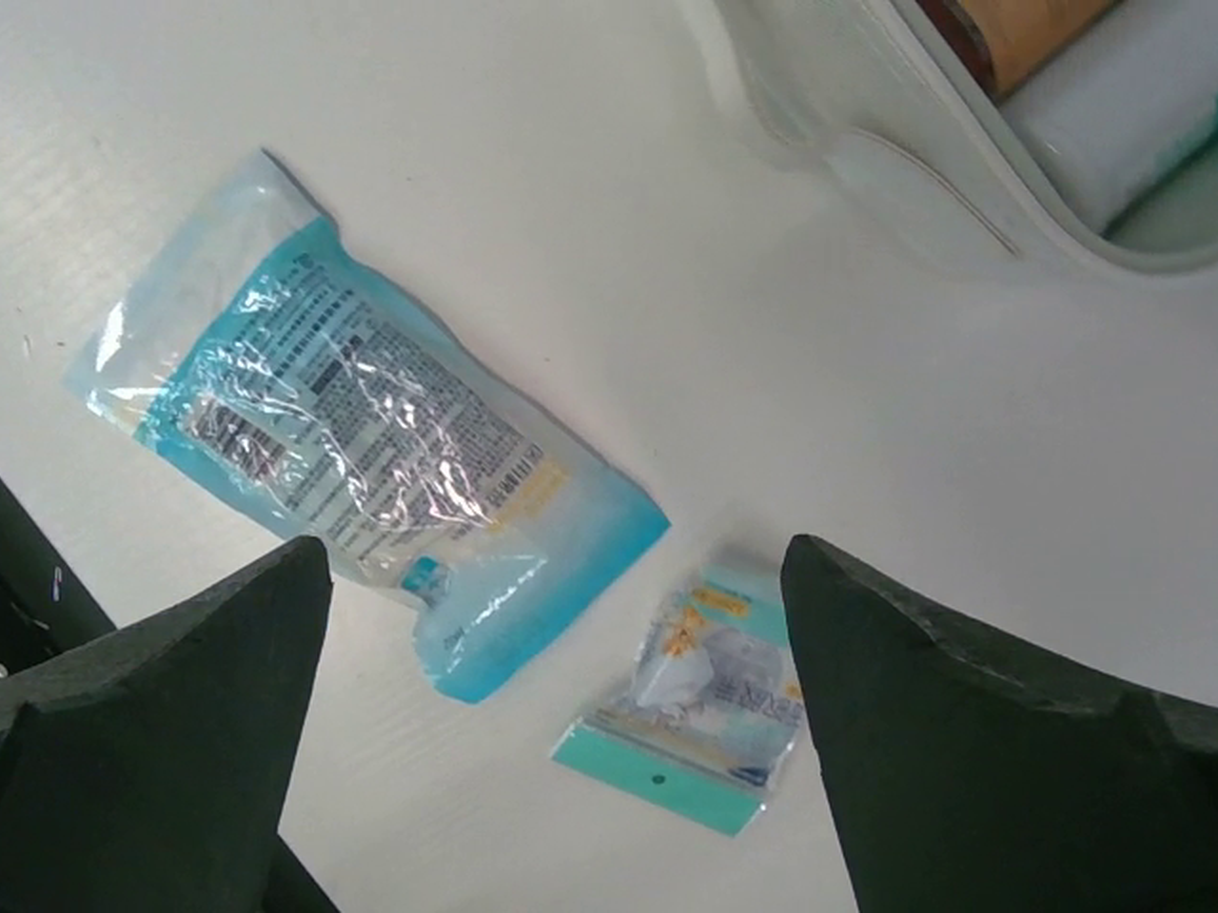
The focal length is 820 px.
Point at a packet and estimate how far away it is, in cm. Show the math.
Position in the image: (269, 362)
Edge pixels: (154, 259), (563, 626)
Apparent span = sqrt((563 - 154)^2 + (626 - 259)^2) = 550 px
Physical span: about 17.0 cm
Distance = focal length * physical span / apparent span = 820 * 17.0 / 550 = 25.3 cm
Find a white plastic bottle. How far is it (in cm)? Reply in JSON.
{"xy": [1177, 61], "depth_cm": 20.2}
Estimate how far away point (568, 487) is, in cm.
25.9
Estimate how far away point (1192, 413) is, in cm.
27.1
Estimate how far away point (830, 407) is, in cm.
26.6
